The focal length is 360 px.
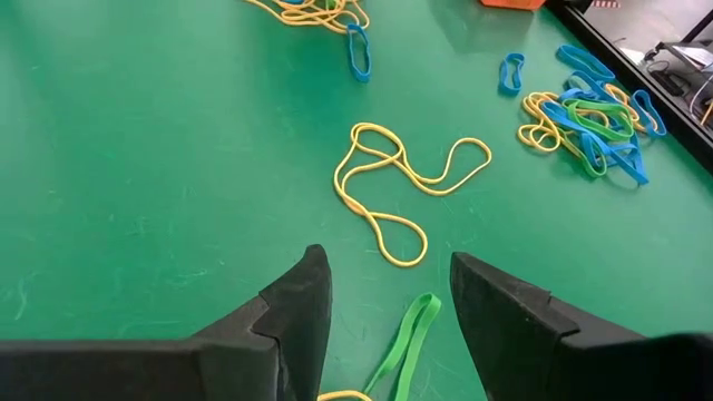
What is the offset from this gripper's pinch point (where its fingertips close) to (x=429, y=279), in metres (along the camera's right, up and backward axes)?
(0.032, -0.029, -0.114)

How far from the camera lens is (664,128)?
0.371 m

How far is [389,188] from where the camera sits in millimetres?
259

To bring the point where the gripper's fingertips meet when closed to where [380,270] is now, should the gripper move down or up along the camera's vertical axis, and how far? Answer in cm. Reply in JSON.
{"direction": "down", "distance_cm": 2.2}

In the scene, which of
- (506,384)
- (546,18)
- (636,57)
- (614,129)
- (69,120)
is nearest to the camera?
(506,384)

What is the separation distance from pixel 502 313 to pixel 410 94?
0.930ft

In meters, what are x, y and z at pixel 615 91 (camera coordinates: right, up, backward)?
(0.291, 0.127, -0.409)

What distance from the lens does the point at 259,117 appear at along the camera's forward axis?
27.5cm

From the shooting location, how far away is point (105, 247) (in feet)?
0.638

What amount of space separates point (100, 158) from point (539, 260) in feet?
0.977

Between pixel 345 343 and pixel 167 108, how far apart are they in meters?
0.208

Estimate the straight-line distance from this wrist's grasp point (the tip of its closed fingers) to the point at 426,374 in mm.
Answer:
111

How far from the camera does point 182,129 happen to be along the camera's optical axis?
25.3 cm

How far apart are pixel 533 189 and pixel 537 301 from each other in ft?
0.798

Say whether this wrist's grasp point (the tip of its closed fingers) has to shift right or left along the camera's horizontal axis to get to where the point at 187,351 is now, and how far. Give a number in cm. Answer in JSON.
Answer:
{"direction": "left", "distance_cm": 2.7}

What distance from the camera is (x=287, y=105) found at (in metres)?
0.289

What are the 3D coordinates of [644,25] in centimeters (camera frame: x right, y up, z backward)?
(236.6, 148.6, -298.2)

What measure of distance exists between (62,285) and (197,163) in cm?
10.0

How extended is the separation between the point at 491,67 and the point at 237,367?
1.372 feet

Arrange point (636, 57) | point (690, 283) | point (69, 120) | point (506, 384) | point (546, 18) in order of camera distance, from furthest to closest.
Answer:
point (636, 57) → point (546, 18) → point (690, 283) → point (69, 120) → point (506, 384)

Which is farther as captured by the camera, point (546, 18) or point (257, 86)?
point (546, 18)

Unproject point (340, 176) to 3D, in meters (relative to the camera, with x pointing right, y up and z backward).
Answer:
(-0.015, 0.019, -0.257)

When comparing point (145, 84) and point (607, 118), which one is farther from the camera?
point (607, 118)

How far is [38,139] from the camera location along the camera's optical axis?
0.738 ft

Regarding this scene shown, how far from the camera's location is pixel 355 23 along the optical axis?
369mm

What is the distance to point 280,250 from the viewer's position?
0.705 feet
